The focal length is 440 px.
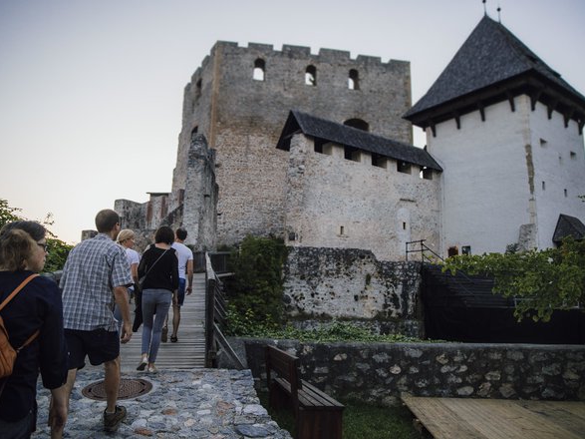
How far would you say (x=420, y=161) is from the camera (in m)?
20.3

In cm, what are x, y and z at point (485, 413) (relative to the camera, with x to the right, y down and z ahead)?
(240, 240, 540)

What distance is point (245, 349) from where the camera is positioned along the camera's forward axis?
5.72 m

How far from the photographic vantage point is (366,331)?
8.74 m

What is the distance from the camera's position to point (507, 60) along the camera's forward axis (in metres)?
19.3

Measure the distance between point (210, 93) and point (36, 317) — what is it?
81.8 ft

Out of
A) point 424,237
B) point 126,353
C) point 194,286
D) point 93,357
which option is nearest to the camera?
point 93,357

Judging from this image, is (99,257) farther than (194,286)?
No

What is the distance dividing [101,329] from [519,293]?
636cm

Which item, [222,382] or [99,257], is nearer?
[99,257]

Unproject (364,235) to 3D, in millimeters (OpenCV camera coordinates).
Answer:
(2942, 673, 17856)

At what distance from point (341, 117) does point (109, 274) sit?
24495mm

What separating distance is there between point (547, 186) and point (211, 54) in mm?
19617

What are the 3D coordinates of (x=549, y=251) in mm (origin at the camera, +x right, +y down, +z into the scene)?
(4365, 550, 7390)

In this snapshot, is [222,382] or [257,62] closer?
[222,382]

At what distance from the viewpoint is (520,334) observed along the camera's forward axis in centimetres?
1111

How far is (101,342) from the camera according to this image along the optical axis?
3.27 m

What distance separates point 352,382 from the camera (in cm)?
589

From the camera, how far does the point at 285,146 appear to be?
19.2m

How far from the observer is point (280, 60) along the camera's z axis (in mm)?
26344

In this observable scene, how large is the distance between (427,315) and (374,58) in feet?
65.9

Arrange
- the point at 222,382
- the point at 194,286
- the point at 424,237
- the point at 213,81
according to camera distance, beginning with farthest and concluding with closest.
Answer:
the point at 213,81
the point at 424,237
the point at 194,286
the point at 222,382

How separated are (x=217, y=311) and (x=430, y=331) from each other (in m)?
7.92
